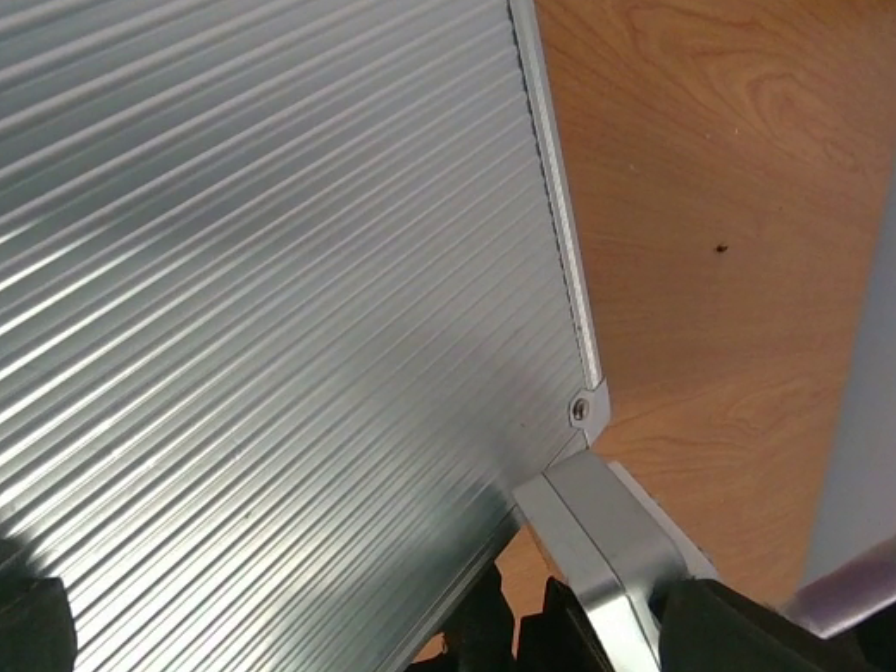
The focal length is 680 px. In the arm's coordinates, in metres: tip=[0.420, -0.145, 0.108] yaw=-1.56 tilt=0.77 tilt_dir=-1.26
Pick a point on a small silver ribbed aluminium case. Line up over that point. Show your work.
Small silver ribbed aluminium case: at (205, 323)
Going straight down, the gripper lands at: (246, 546)
Gap right in the picture ≈ -0.007 m
Gap up in the picture ≈ 0.040 m
Picture right, in the arm's axes = (cos(yaw), sin(yaw)) = (cos(-1.56), sin(-1.56)) = (0.011, -1.000)
Picture up, in the arm's axes = (-sin(yaw), cos(yaw)) = (1.000, 0.011)
Move = gap right · picture right + gap up · picture up = -0.007 · (0.011, -1.000) + 0.040 · (1.000, 0.011) = (0.040, 0.007) m
New position = tip + move = (0.420, -0.145) + (0.040, 0.007) = (0.460, -0.138) m
Distance to move = √(0.040² + 0.007²) = 0.041 m
Lined up before moving (within 0.02 m)? 0.041 ≥ 0.02, so no
